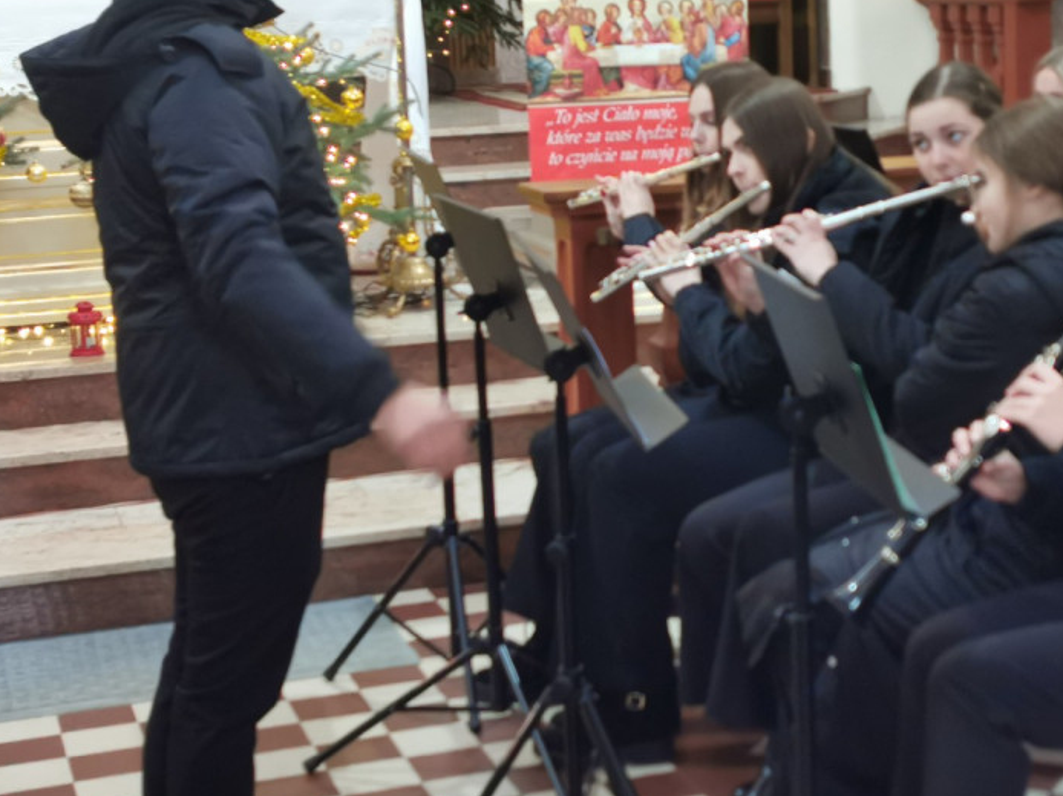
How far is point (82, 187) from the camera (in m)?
5.191
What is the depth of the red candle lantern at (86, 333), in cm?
494.5
